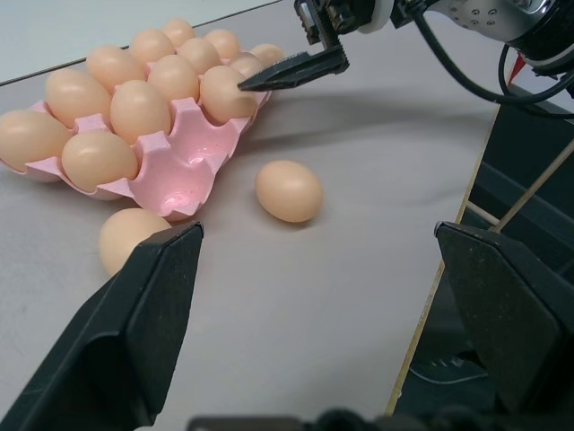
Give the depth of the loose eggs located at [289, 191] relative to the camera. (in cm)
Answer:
The loose eggs located at [289, 191] sits about 22.3 centimetres away.
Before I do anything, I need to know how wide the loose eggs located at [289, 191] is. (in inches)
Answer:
I'd estimate 1.7 inches.
